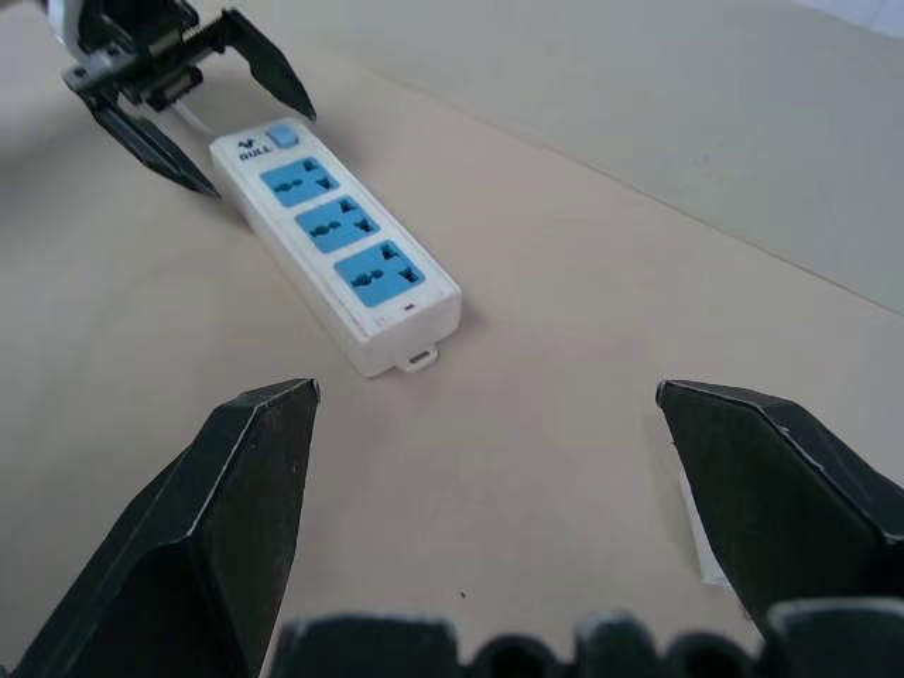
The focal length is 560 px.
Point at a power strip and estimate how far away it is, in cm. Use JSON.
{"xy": [387, 302], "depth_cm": 25.5}
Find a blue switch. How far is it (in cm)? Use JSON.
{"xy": [284, 137], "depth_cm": 32.0}
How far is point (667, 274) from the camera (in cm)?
32.1
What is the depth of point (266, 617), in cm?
7.3
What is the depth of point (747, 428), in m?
0.076
